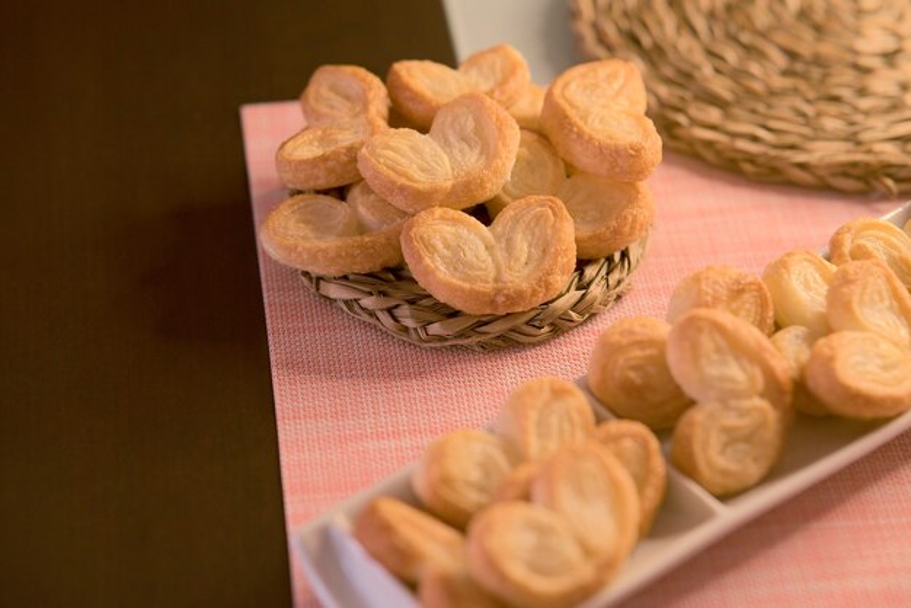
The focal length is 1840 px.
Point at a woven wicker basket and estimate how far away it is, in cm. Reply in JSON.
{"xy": [476, 330], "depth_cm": 70.6}
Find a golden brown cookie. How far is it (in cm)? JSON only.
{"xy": [492, 256], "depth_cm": 69.7}
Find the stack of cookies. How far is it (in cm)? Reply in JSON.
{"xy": [467, 176], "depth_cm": 71.0}
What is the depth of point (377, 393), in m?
0.706
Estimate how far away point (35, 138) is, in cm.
84.7
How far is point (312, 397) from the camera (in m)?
0.704
